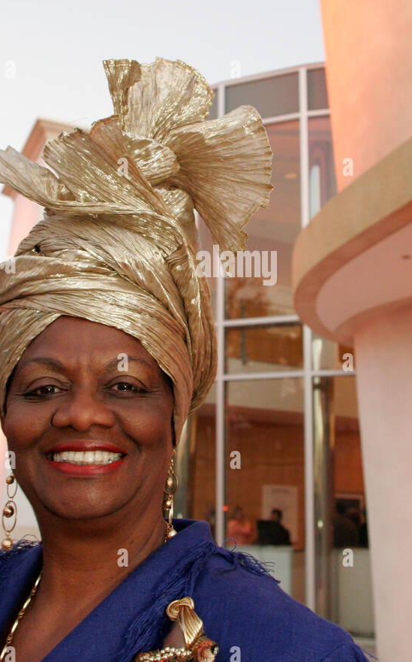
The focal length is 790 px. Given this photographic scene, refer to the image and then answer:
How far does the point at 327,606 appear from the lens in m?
9.82

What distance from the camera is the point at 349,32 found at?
747cm

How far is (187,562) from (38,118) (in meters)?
11.0

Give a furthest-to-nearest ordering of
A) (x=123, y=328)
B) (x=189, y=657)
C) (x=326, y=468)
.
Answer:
(x=326, y=468)
(x=123, y=328)
(x=189, y=657)

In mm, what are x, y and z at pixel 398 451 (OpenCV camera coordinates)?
(1711, 1075, 7017)

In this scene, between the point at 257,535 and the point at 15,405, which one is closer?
the point at 15,405

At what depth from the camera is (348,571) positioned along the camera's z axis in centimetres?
968

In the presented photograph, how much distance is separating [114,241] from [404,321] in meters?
6.02

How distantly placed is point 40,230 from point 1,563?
0.74 m

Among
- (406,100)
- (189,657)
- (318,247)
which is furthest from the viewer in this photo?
(406,100)

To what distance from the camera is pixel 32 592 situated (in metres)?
1.56

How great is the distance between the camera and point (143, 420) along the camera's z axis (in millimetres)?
1325

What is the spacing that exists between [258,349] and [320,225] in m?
5.62

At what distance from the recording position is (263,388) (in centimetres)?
1109

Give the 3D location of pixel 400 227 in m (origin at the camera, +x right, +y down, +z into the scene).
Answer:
(1.23, -0.65, 4.91)

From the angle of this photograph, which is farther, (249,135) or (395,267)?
(395,267)

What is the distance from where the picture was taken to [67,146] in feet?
4.50

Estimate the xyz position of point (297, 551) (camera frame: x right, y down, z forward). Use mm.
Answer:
(1174, 2810, 10180)

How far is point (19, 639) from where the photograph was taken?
1460 millimetres

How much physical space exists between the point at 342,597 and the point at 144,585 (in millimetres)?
9053

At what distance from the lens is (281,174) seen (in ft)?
37.7

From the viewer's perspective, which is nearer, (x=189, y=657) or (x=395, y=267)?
(x=189, y=657)

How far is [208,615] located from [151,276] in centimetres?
55
